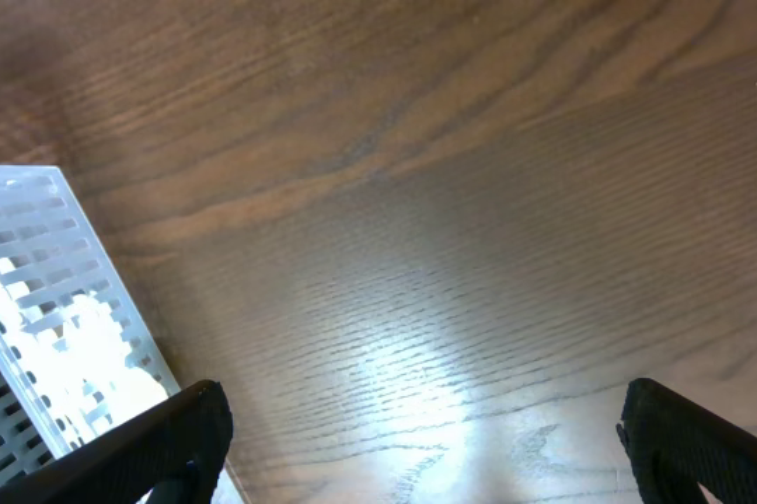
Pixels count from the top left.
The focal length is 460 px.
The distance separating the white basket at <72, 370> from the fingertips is 9 in.
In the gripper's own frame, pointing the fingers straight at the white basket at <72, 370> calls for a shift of 7 in left and 3 in down.
